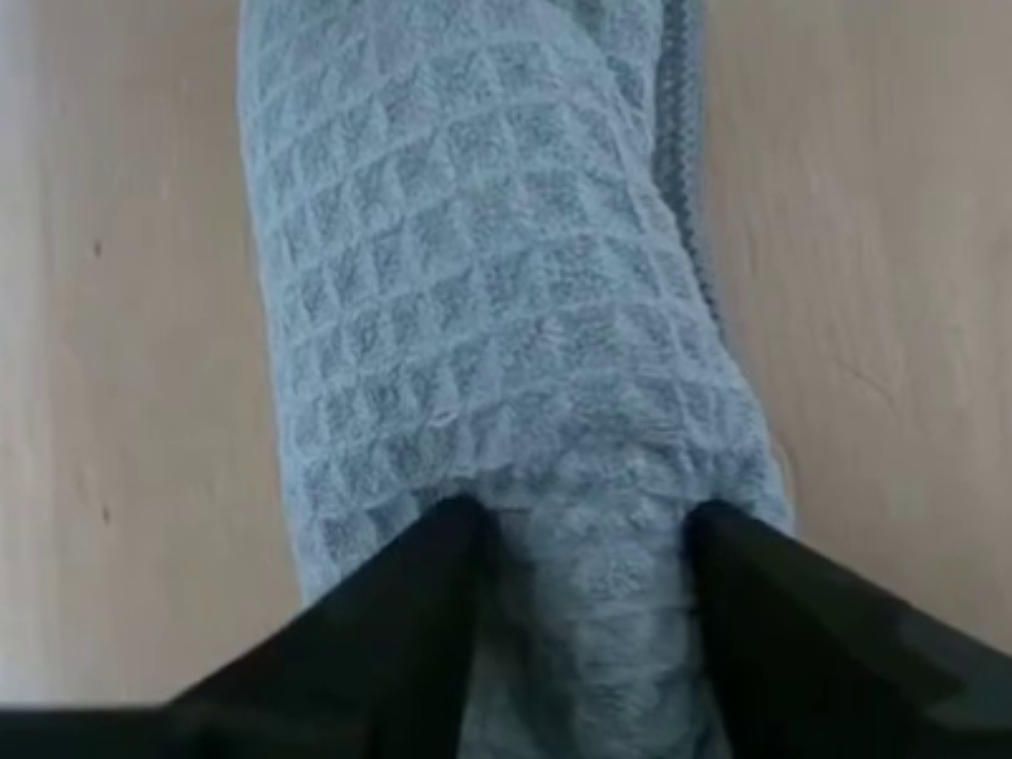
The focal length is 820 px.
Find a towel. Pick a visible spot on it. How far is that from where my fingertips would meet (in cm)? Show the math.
Where the fingertips would meet: pixel (597, 548), depth: about 10.9 cm
Towel: pixel (503, 369), depth: about 10.4 cm
Forward = object depth - fingertip depth = 10.4 - 10.9 = -0.5 cm
Right of the fingertips: about -1.2 cm
Down from the fingertips: about -2.3 cm
Total distance = sqrt(forward^2 + right^2 + down^2) = sqrt((-0.5)^2 + (-1.2)^2 + (-2.3)^2) = 2.6 cm
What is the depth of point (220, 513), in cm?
13.2
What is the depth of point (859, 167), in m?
0.11
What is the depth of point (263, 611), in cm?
12.9
